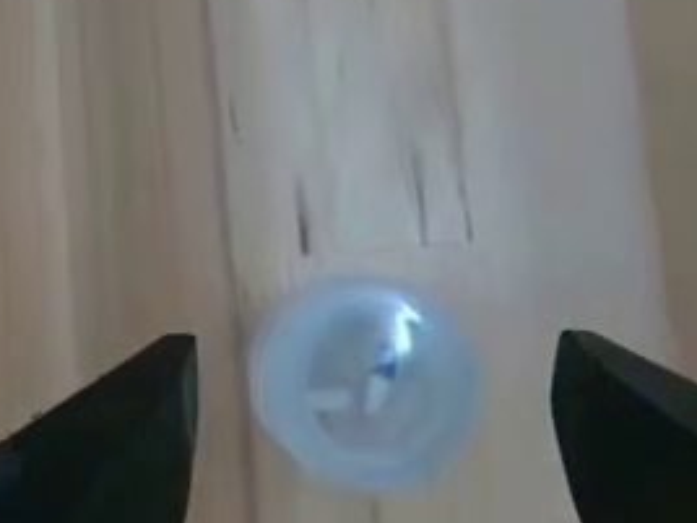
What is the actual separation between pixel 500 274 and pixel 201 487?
0.260 ft

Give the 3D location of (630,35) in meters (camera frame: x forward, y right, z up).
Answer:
(0.199, 0.066, 0.053)

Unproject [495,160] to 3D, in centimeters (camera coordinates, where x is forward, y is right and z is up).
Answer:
(19.2, 3.3, 2.3)

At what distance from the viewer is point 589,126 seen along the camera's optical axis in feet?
0.644

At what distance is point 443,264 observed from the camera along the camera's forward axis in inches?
7.42

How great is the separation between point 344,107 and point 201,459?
8.2cm

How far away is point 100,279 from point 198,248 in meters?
0.022

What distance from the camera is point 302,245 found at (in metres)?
0.184

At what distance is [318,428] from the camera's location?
0.182 meters

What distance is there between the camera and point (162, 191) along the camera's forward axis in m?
0.179

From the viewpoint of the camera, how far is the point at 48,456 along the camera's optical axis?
6.9cm

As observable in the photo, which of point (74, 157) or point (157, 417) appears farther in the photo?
point (74, 157)

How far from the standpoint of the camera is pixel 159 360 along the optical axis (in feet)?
0.305

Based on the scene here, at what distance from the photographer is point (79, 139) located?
177 millimetres

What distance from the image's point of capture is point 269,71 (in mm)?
185

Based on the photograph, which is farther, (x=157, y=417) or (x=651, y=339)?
(x=651, y=339)

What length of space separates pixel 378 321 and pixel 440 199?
31 mm

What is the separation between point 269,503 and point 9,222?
0.080 meters

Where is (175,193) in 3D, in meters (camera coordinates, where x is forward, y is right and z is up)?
(0.180, -0.038, 0.015)
